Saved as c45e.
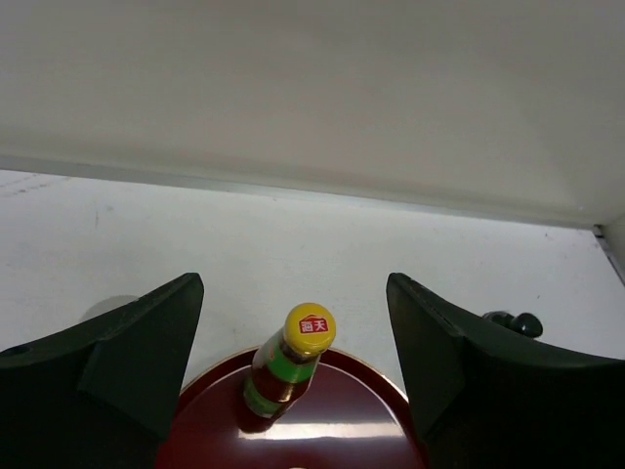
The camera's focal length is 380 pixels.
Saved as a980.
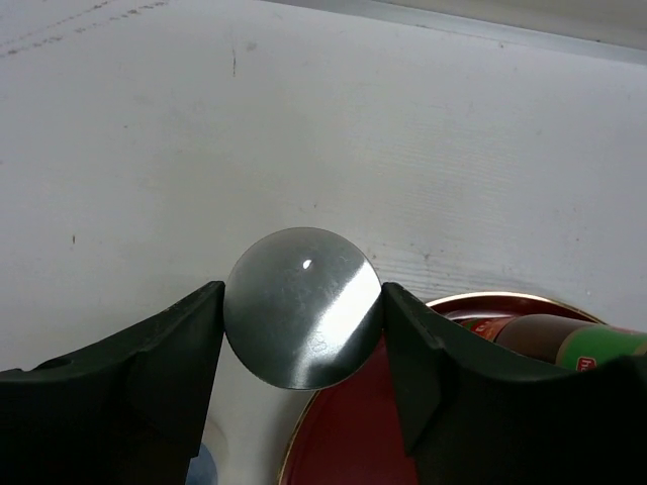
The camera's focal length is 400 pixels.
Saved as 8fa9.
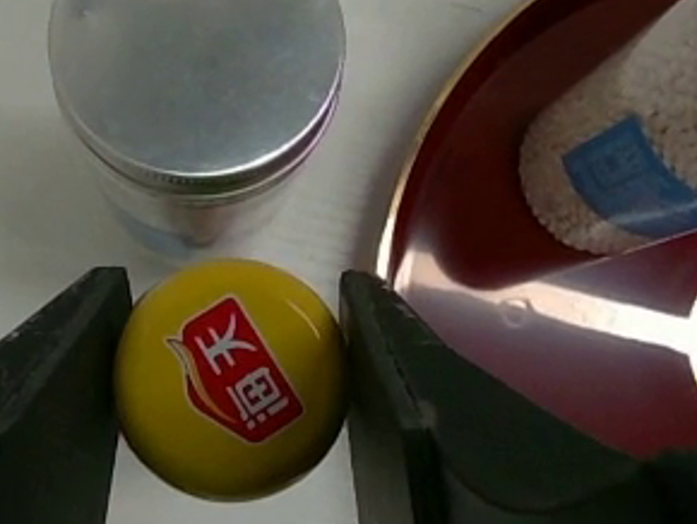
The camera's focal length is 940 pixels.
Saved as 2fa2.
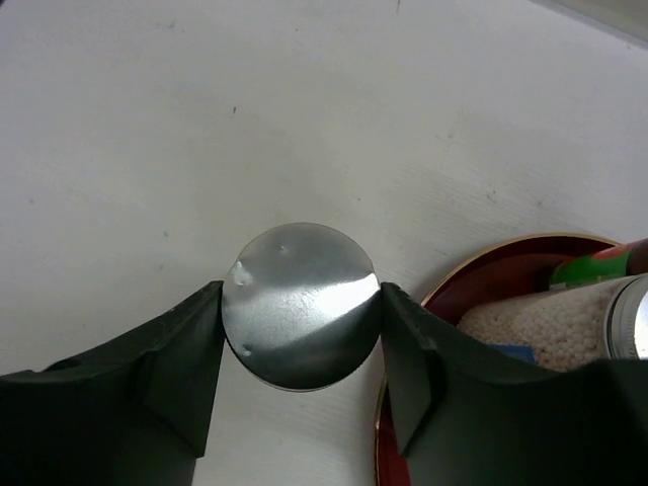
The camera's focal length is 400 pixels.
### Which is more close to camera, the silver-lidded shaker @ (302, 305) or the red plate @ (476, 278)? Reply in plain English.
The silver-lidded shaker is nearer the lens.

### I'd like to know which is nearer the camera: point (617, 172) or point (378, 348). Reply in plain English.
Point (378, 348) is nearer.

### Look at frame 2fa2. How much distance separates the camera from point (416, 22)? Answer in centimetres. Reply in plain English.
Looks like 35.2 cm.

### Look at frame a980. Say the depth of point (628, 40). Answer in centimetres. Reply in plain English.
I'd estimate 35.0 cm.

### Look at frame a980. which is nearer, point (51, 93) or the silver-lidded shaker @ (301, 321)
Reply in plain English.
That would be the silver-lidded shaker @ (301, 321).

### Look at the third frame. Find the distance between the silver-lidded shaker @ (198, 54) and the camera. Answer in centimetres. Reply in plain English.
Approximately 17.3 cm.

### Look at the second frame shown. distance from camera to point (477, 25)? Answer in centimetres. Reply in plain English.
It's about 34.2 cm away.

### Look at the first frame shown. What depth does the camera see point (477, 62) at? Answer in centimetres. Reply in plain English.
Approximately 41.6 cm.

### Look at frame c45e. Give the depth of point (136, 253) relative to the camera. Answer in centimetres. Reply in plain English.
Point (136, 253) sits about 44.8 cm away.

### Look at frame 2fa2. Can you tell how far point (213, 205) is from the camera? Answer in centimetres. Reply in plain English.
Point (213, 205) sits about 29.3 cm away.

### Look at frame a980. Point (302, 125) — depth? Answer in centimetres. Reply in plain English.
That's 31.2 cm.

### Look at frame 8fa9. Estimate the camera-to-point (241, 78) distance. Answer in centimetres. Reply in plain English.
Roughly 17.5 cm from the viewpoint.

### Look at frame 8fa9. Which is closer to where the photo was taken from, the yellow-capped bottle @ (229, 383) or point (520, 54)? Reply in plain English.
The yellow-capped bottle @ (229, 383) is closer to the camera.

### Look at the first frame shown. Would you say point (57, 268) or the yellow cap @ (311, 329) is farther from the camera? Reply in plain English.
Point (57, 268).

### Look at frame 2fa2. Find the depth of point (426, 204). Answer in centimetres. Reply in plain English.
Approximately 31.3 cm.

